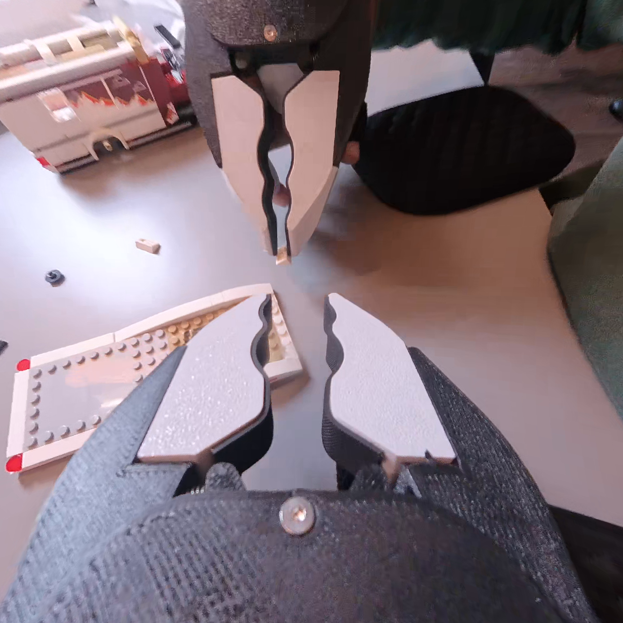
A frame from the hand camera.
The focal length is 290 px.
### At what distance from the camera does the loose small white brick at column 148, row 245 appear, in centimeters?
21.4 cm

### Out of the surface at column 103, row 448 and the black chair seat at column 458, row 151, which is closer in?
The surface at column 103, row 448

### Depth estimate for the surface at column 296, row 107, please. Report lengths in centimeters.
14.7 cm

